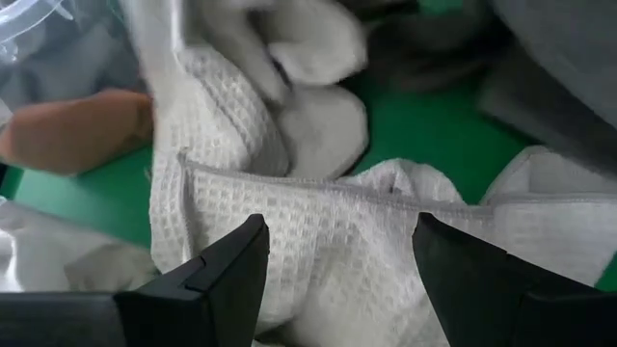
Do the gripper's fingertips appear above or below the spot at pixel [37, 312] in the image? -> Above.
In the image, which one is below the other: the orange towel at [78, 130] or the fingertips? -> The fingertips.
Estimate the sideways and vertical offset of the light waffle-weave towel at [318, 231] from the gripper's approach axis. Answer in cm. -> 0.7cm to the left and 2.1cm down.
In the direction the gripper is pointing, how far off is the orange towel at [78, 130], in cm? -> Roughly 14.4cm.
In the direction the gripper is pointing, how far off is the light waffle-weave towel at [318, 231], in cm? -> Roughly 3.6cm.
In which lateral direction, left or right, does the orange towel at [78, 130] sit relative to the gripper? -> Left.
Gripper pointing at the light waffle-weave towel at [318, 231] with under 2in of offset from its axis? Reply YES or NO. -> YES.
